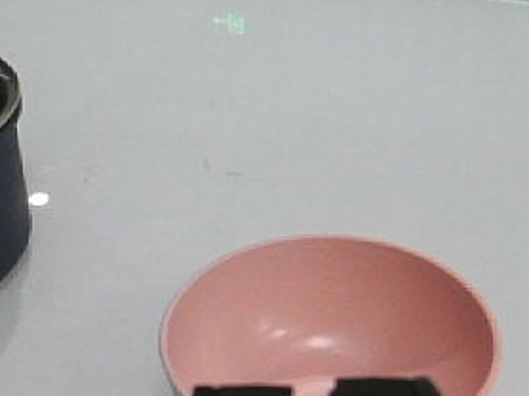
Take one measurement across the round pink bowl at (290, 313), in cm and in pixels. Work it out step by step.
Physical size ≈ 13.6 cm
Edge pixels: (164, 359), (492, 316)
Size in pixels = √((492 − 164)² + (359 − 316)²) = 331 px
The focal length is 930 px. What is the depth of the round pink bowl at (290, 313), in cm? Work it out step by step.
Depth = focal length × physical size / size in pixels = 930 × 13.6 / 331 = 38.2 cm
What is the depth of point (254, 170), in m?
0.60
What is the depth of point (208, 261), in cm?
51.2
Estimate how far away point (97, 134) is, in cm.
63.6
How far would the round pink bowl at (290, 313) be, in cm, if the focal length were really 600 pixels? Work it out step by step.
Depth = focal length × physical size / size in pixels = 600 × 13.6 / 331 = 24.7 cm
